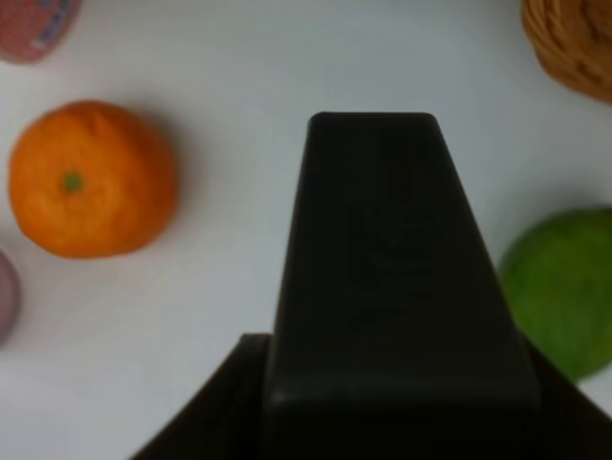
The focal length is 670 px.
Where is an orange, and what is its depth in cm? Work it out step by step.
Position in the image: (92, 179)
Edge pixels: (93, 100), (93, 258)
Apparent span = 258 - 100 = 158 px
Actual span ≈ 7.2 cm
Distance = focal length · actual span / apparent span = 670 · 7.2 / 158 = 30.5 cm
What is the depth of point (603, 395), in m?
0.349
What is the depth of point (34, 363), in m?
0.350
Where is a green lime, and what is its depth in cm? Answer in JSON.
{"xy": [577, 287], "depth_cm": 29.0}
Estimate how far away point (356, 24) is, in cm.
35.4
